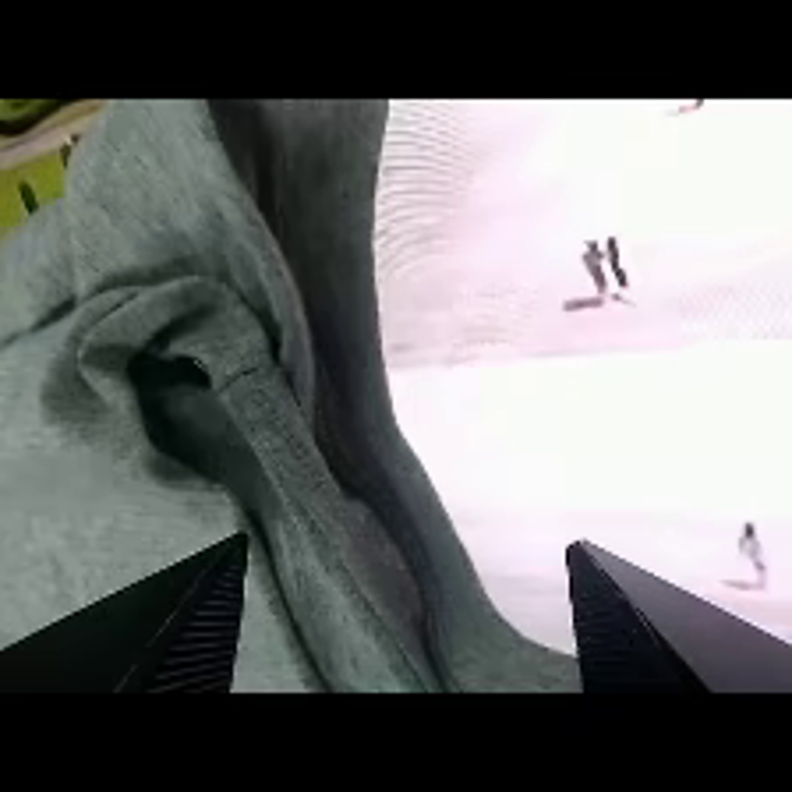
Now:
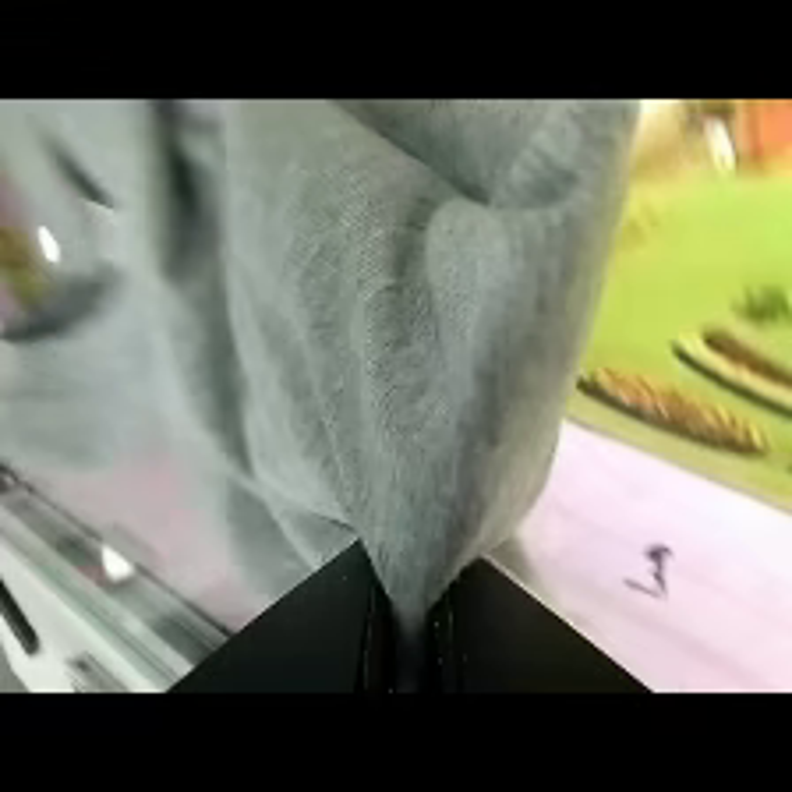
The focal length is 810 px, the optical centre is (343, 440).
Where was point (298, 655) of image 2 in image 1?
on the gripper
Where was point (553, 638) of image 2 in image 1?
on the gripper
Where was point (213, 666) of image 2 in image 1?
on the gripper
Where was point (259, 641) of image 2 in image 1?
on the gripper
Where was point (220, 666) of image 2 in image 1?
on the gripper
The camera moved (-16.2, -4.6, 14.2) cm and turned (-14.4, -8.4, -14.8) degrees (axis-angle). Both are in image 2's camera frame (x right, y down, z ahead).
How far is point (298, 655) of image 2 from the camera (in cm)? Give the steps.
In image 1: it moves with the camera, so can't triangulate
Estimated depth: about 10.8 cm
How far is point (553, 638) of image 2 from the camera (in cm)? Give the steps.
In image 1: it moves with the camera, so can't triangulate
Estimated depth: about 11.5 cm
